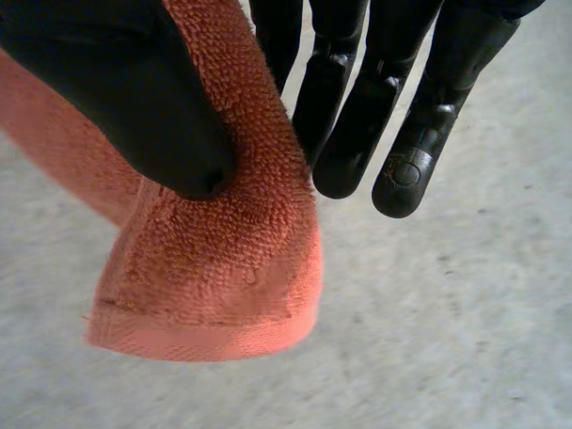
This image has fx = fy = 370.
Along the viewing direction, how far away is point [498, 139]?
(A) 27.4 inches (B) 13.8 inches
(A)
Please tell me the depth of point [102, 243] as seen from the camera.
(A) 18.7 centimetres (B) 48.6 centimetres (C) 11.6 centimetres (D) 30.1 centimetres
(B)
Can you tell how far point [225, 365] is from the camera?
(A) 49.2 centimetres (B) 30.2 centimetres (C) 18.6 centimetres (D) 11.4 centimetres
(A)
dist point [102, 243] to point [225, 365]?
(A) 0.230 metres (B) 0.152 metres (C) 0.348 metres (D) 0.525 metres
(A)
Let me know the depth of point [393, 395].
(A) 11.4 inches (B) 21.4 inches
(B)
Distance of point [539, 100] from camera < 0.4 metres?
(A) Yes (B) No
(B)
